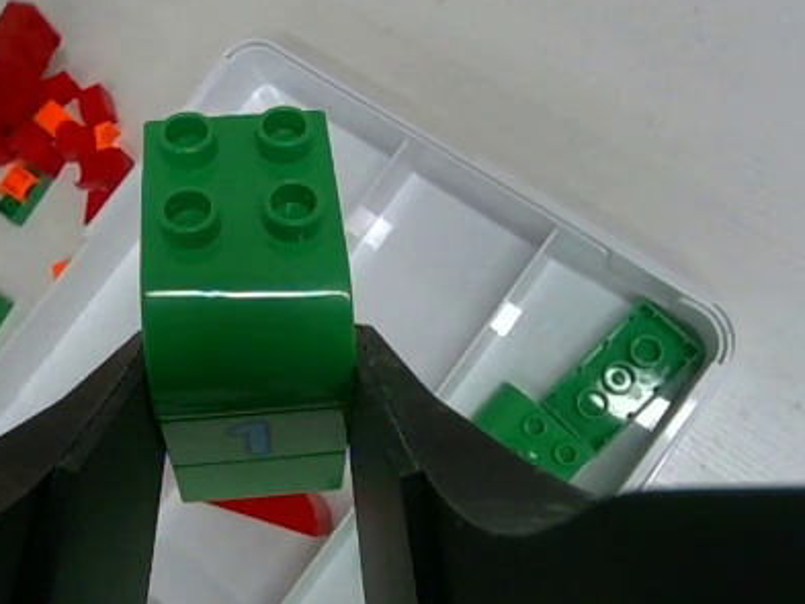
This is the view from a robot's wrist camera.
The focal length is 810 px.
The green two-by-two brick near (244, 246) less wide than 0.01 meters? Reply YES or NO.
NO
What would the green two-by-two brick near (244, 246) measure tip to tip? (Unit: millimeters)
71 millimeters
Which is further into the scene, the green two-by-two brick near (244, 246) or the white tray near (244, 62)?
The white tray
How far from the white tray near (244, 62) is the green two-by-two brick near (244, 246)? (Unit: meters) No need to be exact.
0.31 meters
